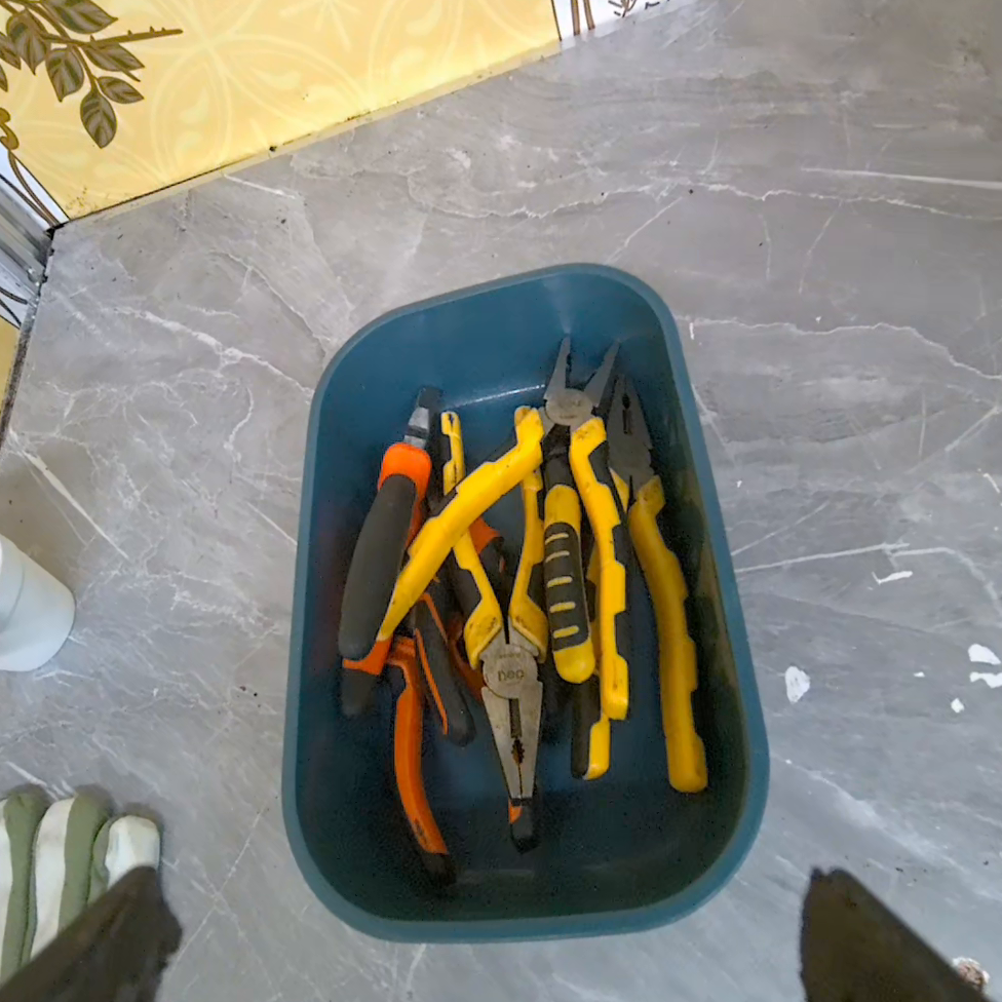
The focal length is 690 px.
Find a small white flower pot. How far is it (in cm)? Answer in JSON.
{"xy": [32, 607], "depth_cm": 36.2}
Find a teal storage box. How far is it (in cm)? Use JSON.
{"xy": [642, 851], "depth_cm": 26.0}
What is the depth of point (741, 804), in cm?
20.3
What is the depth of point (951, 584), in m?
0.27
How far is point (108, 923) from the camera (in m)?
0.09
